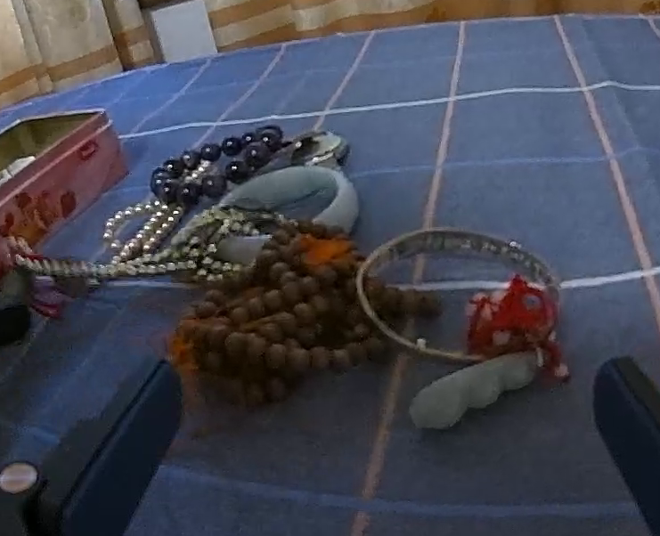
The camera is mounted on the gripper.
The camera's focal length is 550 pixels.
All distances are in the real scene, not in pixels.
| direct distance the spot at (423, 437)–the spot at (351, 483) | 25 millimeters |
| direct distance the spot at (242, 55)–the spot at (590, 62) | 353 millimeters |
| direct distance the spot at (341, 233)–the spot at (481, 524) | 129 millimeters |
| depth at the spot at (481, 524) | 128 millimeters |
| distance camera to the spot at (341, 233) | 221 millimeters |
